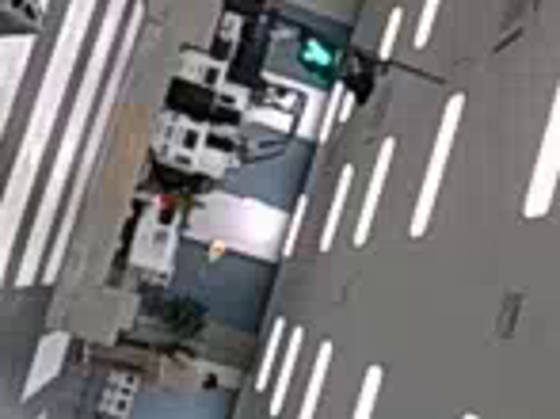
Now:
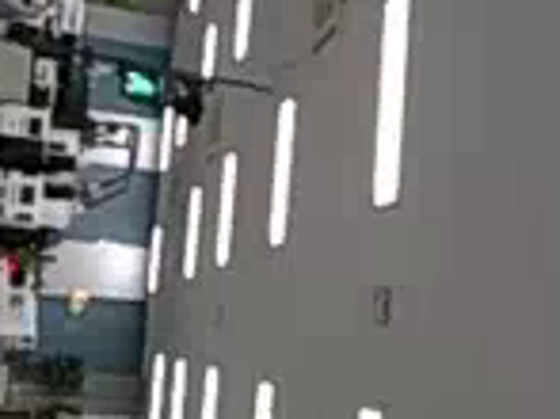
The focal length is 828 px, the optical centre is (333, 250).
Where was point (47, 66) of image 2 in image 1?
[234, 21]
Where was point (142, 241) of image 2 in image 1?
[287, 207]
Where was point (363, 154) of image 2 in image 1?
[523, 161]
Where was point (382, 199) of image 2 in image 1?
[533, 210]
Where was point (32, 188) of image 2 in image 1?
[196, 134]
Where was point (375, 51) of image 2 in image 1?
[556, 61]
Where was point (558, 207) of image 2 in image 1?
out of view
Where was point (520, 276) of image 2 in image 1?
out of view
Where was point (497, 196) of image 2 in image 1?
out of view
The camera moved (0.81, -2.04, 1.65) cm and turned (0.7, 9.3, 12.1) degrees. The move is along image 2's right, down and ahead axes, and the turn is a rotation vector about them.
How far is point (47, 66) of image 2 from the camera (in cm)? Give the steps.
Match in image 1: (234, 21)
Lens distortion: small
Corrected for the turn = (234, 21) rotated by (-0.7, -9.3, -12.1) degrees = (48, 64)
Parallax in y = 64 - 66 = -2 px, too small to triangulate
Depth by eye: about 833.9 cm
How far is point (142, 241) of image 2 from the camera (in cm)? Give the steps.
Match in image 1: (287, 207)
Lens distortion: small
Corrected for the turn = (287, 207) rotated by (-0.7, -9.3, -12.1) degrees = (144, 241)
Parallax in x = 144 - 142 = 2 px, too small to triangulate
Depth by eye: about 1129.7 cm
